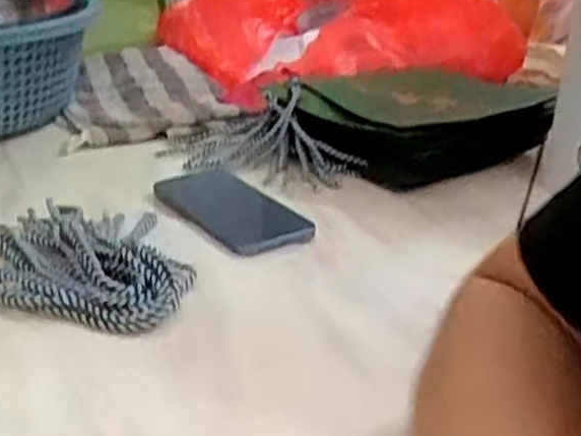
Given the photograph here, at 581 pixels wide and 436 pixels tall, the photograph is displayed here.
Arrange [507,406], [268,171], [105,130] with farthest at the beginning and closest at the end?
1. [105,130]
2. [268,171]
3. [507,406]

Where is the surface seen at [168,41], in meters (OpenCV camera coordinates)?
(-0.154, -0.223, 0.989)

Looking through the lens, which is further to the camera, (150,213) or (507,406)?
(150,213)

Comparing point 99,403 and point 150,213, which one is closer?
point 99,403

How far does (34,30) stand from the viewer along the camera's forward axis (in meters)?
0.722

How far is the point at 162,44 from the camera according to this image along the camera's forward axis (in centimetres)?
99.4

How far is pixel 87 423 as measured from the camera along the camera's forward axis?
396 mm

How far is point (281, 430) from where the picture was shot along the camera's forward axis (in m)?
0.404

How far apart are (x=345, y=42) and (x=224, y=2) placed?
0.161 meters

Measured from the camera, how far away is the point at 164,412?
1.349ft

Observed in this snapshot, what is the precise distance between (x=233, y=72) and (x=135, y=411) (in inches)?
23.07

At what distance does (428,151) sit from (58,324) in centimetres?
37.7

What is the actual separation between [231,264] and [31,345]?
15.6 centimetres

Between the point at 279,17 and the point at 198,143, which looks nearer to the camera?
the point at 198,143

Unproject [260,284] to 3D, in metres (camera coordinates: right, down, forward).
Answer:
(-0.021, 0.045, 0.546)

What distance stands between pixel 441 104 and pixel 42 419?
524 millimetres

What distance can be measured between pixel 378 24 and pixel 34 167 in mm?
480

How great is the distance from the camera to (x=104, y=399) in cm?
41.2

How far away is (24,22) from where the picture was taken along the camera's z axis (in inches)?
27.85

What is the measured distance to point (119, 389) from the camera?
0.422 m

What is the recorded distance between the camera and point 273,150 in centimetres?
74.0

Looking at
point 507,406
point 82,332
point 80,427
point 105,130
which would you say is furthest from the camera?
point 105,130

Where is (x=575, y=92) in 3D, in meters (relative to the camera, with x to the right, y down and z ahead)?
(0.226, -0.099, 0.648)
